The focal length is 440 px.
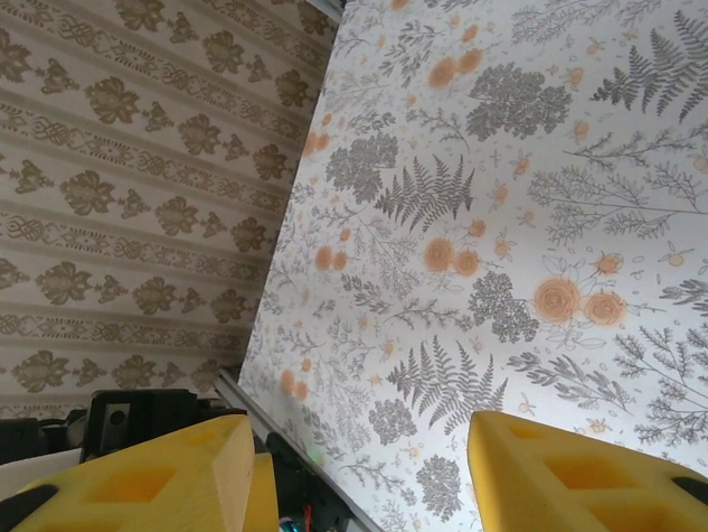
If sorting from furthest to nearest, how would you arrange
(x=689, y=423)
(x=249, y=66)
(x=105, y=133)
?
(x=249, y=66)
(x=105, y=133)
(x=689, y=423)

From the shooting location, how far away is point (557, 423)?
38.0 centimetres

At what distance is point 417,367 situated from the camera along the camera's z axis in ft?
1.653

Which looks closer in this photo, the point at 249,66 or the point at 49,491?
the point at 49,491

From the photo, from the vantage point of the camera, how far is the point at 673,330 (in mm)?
331

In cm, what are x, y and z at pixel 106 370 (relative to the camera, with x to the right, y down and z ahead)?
(-41.1, 17.3, 72.1)

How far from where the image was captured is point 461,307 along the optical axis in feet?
1.557

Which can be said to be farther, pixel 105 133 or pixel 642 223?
pixel 105 133

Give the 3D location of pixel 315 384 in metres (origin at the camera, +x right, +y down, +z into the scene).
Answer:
(-0.055, 0.172, 0.632)

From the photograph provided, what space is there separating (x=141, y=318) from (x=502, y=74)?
2.162ft

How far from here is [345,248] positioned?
0.640 meters

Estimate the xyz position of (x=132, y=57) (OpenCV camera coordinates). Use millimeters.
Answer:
(-330, -310, 644)

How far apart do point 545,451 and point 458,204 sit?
1.486 ft

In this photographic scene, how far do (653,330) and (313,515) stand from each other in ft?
1.534

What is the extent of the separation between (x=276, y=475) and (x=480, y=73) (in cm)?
56.4

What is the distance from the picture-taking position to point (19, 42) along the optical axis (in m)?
0.563

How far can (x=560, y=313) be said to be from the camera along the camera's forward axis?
395 millimetres

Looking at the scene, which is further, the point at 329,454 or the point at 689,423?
the point at 329,454

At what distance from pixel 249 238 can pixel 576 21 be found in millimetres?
610

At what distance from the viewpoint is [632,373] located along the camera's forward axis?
1.133 ft

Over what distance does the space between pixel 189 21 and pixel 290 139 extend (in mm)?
249

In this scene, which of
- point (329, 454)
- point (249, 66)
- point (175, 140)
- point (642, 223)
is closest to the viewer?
point (642, 223)

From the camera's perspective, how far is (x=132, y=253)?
27.82 inches
